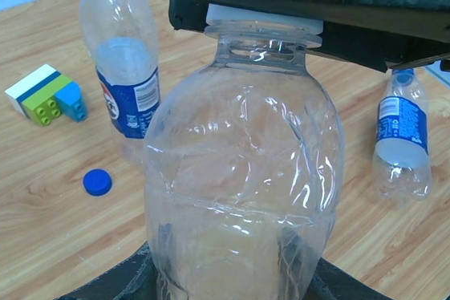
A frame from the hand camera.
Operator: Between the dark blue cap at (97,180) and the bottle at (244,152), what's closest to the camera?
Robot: the bottle
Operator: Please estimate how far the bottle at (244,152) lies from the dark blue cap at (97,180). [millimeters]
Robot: 338 mm
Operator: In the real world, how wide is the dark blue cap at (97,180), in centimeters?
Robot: 2.9 cm
